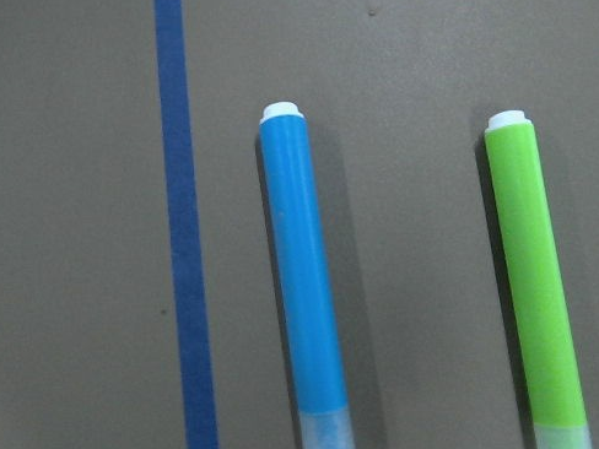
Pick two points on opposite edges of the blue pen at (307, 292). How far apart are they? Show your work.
Actual span: about 1.6 cm
Edges: (279, 296), (330, 289)
Span in pixels = sqrt((330 - 279)^2 + (296 - 289)^2) = 51 px
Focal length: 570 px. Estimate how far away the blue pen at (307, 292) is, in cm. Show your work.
Distance from the camera = focal length * actual span / span in pixels = 570 * 1.6 / 51 = 17.9 cm
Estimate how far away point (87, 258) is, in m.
0.191
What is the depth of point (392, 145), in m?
0.196
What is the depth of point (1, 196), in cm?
19.7
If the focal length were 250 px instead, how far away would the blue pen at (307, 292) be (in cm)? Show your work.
Distance from the camera = focal length * actual span / span in pixels = 250 * 1.6 / 51 = 7.8 cm
